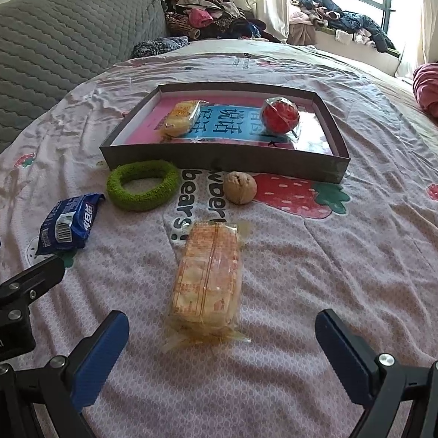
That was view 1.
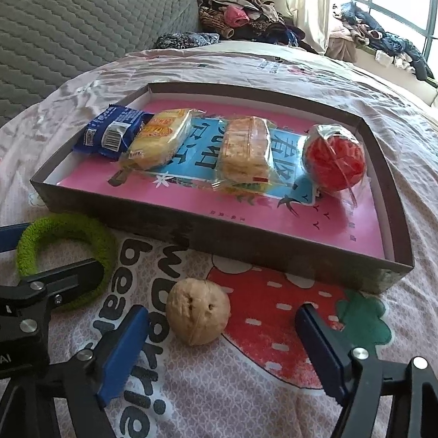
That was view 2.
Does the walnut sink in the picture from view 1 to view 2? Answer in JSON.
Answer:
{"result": "yes"}
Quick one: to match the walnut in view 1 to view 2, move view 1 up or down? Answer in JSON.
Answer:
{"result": "down"}
